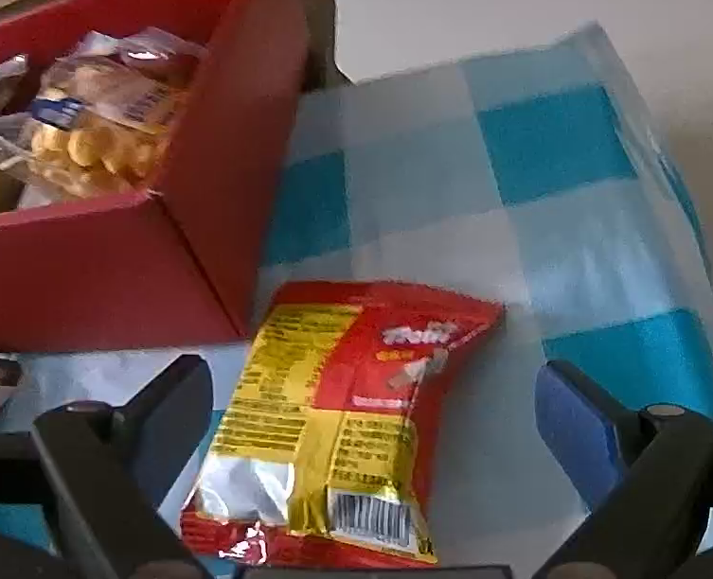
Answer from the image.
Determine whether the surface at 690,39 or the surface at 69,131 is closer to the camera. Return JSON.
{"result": "surface at 69,131"}
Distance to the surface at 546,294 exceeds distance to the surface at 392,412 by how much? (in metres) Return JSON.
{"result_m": 0.032}
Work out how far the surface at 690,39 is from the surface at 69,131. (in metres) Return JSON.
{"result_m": 0.593}
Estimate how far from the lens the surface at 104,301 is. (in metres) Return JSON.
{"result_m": 0.222}
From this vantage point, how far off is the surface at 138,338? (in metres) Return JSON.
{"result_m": 0.237}
